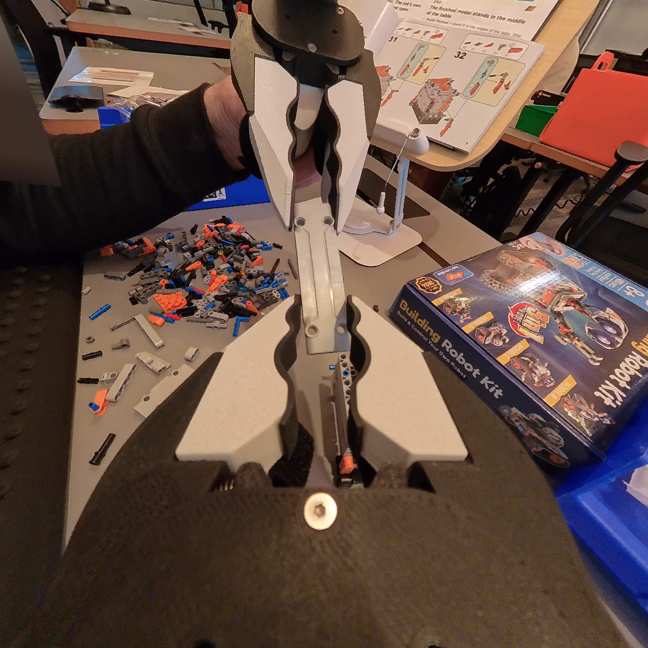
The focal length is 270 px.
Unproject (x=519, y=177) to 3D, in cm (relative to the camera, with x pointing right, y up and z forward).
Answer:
(131.0, 98.2, 182.1)

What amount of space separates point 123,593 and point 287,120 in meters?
0.197

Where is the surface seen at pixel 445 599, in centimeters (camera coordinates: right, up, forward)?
(1.8, -4.1, 4.0)

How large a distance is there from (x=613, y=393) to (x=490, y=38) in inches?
15.51

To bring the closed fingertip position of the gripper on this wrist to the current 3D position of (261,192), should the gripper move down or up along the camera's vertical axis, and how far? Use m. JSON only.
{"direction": "up", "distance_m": 0.233}

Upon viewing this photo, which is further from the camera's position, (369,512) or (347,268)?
(347,268)

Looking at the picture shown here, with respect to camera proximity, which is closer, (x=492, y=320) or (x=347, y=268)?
(x=492, y=320)

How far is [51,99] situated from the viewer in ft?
2.187

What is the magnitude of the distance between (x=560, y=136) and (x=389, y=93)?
4.776 ft

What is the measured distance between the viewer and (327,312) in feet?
0.475

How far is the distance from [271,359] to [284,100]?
0.159 metres

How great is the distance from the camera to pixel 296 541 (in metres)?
0.046

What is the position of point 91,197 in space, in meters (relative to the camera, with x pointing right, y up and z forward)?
(-0.244, 0.133, 0.286)

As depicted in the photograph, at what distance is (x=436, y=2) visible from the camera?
0.339m

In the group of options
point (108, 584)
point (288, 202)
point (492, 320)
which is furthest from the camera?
point (492, 320)

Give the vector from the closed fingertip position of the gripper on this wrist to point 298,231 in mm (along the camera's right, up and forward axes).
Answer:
(-15, 39, 4)

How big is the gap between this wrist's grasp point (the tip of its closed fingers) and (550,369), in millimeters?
245

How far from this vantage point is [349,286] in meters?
0.397

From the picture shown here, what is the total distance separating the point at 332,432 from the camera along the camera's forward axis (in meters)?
0.256

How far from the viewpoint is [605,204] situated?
89.6 centimetres

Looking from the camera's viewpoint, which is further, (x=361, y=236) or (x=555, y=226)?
(x=555, y=226)

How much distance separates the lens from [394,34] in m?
0.352

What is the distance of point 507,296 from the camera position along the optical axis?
1.057ft

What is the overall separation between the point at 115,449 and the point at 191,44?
6.629 ft

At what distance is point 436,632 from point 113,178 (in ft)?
1.262

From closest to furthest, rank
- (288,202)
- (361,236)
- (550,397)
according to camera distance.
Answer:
(288,202), (550,397), (361,236)

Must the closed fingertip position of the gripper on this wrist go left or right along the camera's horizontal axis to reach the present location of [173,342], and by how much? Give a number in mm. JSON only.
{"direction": "left", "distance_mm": 166}
